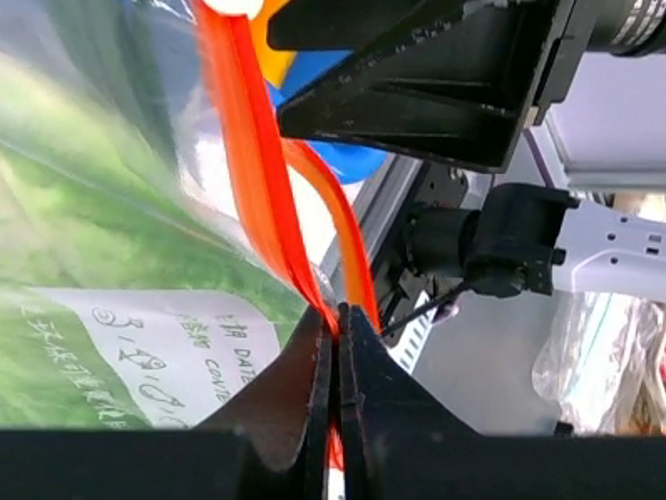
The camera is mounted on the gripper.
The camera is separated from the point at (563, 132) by 85.8 cm.
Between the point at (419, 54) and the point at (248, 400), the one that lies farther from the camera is the point at (419, 54).
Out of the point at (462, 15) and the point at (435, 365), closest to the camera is the point at (462, 15).
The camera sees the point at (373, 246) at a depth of 56.4 cm.
